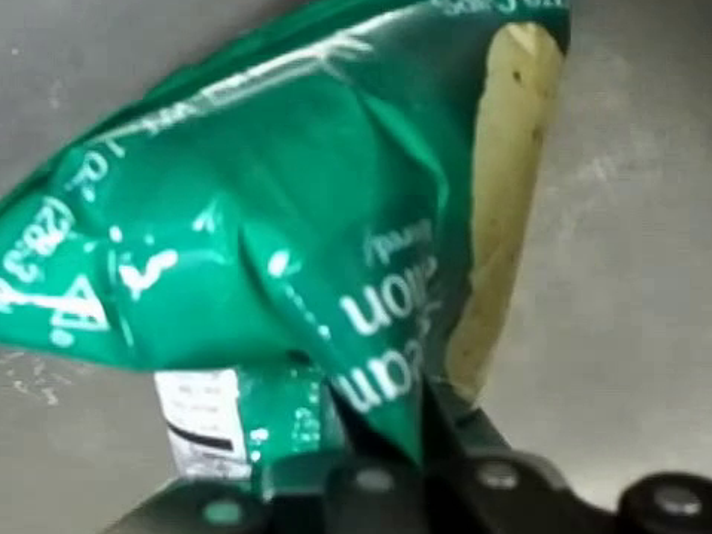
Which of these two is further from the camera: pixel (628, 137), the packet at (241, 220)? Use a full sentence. Measured from the camera, the farther of pixel (628, 137) and the packet at (241, 220) is pixel (628, 137).
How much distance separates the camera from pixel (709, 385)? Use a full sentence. The scene depth at pixel (709, 385) is 0.313 metres.
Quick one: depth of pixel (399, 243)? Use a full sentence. The distance between the lens and pixel (399, 243) is 0.136 metres.
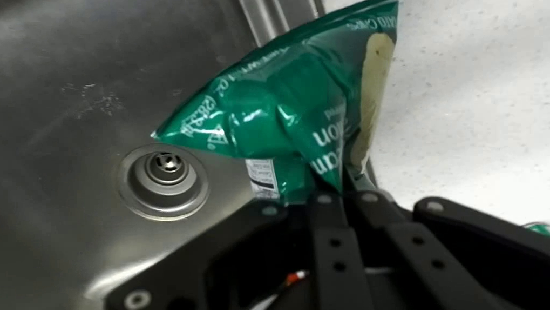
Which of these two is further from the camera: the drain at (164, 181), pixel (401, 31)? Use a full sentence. Measured from the camera, the farther of the drain at (164, 181) and pixel (401, 31) is the drain at (164, 181).
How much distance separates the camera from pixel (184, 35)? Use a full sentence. The scene depth at pixel (184, 35) is 0.385 metres.
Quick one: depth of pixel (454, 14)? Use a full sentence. The distance between the lens and pixel (454, 14) is 0.279 metres.
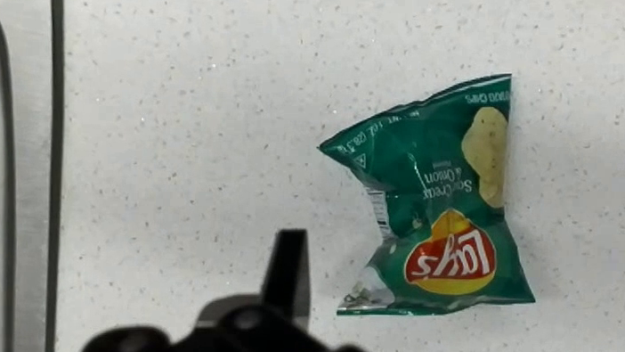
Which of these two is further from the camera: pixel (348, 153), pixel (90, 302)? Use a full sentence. Measured from the camera, the farther of pixel (348, 153) and pixel (90, 302) is pixel (90, 302).
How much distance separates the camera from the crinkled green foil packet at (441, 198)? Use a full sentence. The scene depth at the crinkled green foil packet at (441, 198) is 0.371 metres.
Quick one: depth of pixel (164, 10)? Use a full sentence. The distance between the lens and pixel (164, 10) is 0.407 metres.
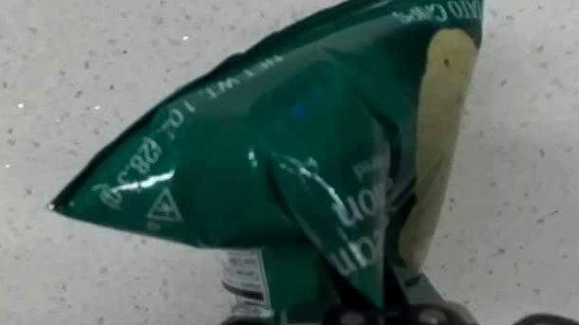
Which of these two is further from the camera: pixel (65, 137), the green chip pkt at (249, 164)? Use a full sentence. Measured from the camera, the farther of pixel (65, 137) and the green chip pkt at (249, 164) is pixel (65, 137).
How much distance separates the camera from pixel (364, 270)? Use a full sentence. The scene depth at pixel (364, 270) is 0.131 metres.
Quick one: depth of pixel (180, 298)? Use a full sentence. The distance between the lens and pixel (180, 298) is 0.288 metres.
